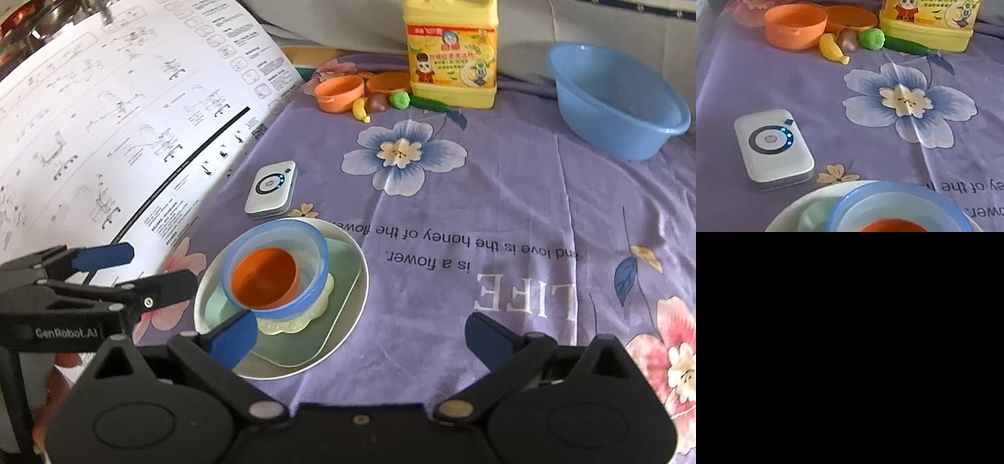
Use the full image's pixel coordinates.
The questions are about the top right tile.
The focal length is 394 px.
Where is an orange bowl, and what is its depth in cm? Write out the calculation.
Location: (795, 28)
Endpoints: (765, 29), (826, 24)
Span in the image = √((826 − 765)² + (29 − 24)²) = 61 px
Actual span ≈ 8.5 cm
Depth = focal length × actual span ÷ span in the image = 394 × 8.5 ÷ 61 = 54.9 cm
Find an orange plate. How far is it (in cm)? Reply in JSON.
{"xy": [853, 17], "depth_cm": 60.5}
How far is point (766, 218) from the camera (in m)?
0.32
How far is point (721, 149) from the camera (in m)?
0.37
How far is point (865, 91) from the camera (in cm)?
48.3
